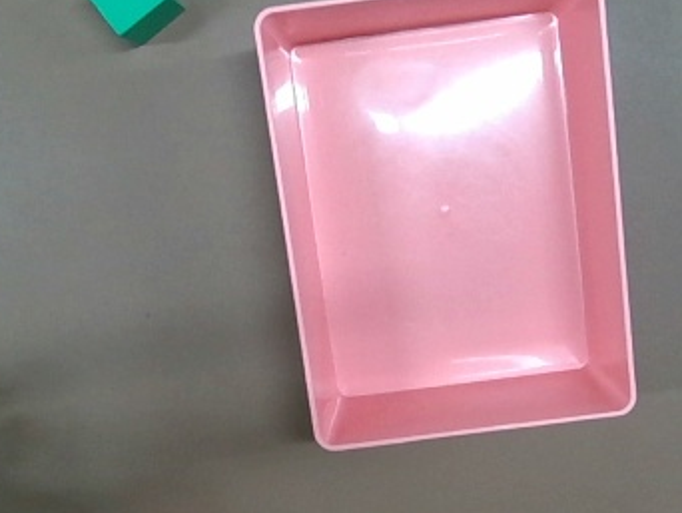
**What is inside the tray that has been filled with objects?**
The tray is not filled with objects; it is empty.

**From the camera, how far is the spot at pixel (14, 42), in cm? Reply in plain English.**
The spot at pixel (14, 42) is at a depth of 65.2 centimetres.

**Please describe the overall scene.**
A pink rectangular tray with raised sides rests on a plain grey surface, with light reflecting off its glossy interior. Part of a green object with straight edges is visible at the top left, cut off by the edge of the frame.

**From this vantage point, how far off is the spot at pixel (250, 348), in cm? Reply in plain English.**
From the viewpoint of this photo, the spot at pixel (250, 348) is 67.2 centimetres away.

**What's the distance from my viewpoint to the pink tray at (609, 172), in cm? Reply in plain English.**
The distance from the camera to the pink tray at (609, 172) is 55.1 centimetres.

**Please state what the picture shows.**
The picture shows an empty pink tray on a grey surface, with part of a green block-like object near the top left corner.

